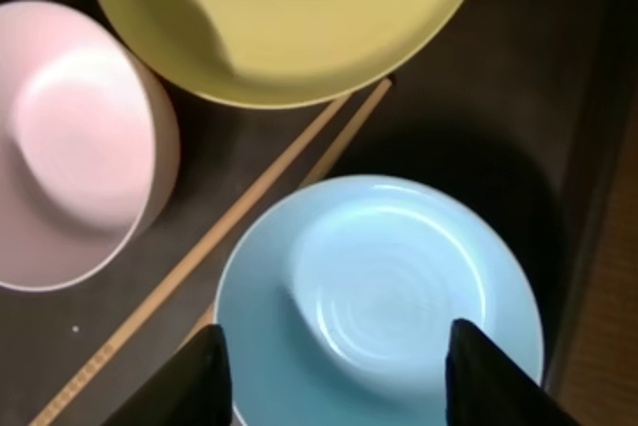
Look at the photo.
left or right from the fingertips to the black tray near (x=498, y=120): right
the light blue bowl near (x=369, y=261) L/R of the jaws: right
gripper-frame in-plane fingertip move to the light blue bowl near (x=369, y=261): 1.8 cm right, then 7.2 cm down
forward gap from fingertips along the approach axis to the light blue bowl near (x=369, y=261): 13.9 cm
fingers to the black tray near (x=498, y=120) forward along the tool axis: 15.4 cm
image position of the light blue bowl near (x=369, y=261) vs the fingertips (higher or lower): higher
